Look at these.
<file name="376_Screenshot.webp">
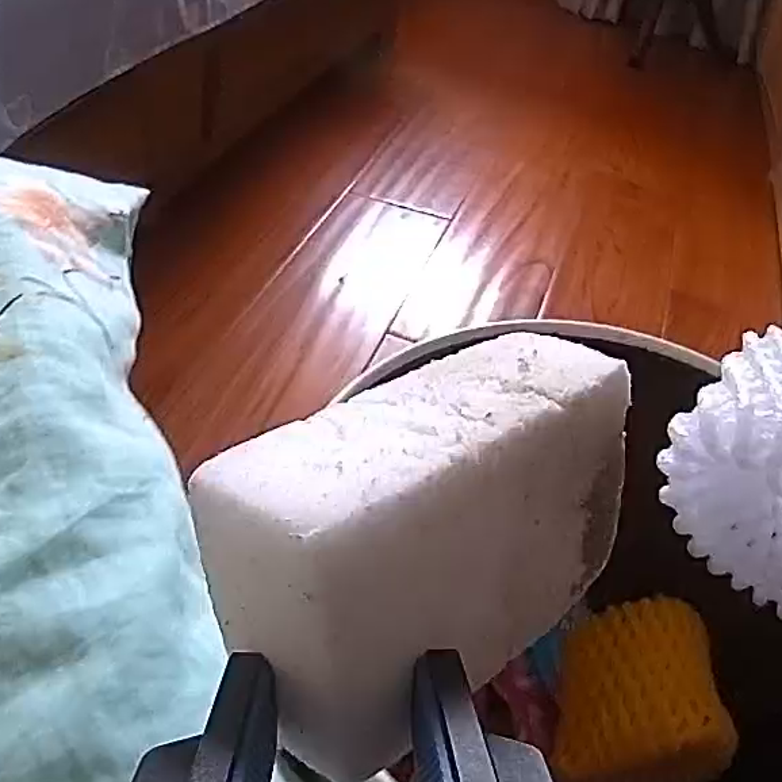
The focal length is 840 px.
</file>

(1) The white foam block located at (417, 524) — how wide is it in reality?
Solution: 48mm
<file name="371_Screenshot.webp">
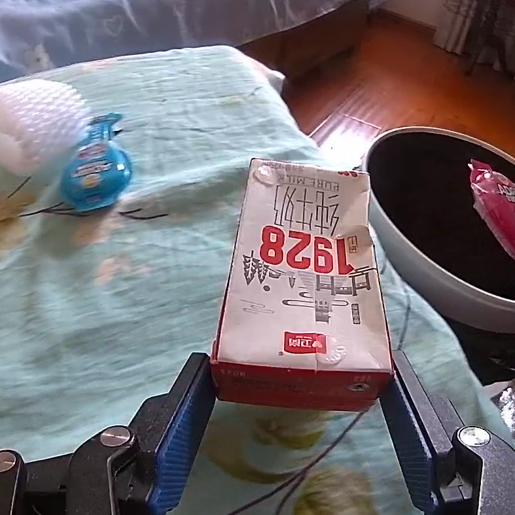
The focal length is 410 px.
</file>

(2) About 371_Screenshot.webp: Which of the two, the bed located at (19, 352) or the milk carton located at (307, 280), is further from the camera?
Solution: the bed
